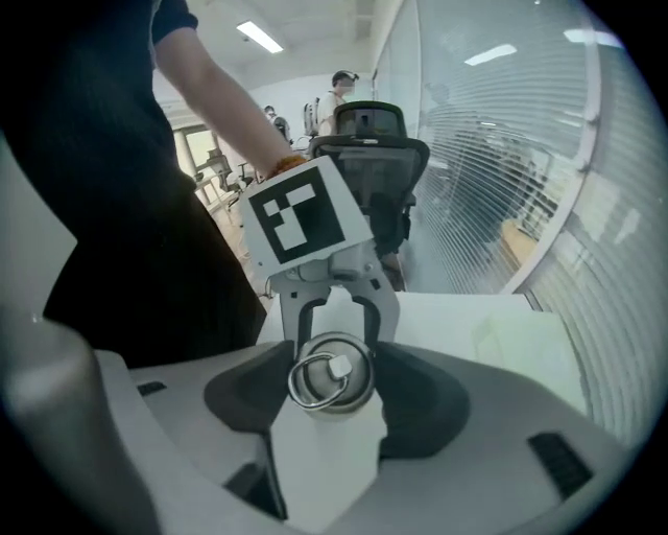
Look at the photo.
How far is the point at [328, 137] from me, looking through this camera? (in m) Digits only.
0.528
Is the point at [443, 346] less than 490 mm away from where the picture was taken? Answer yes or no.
Yes.
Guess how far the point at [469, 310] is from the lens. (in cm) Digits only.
24.3
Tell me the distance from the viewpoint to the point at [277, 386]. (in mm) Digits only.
74
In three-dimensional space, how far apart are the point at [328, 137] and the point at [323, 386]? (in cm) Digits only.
73.8
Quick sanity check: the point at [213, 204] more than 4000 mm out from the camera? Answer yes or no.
No.
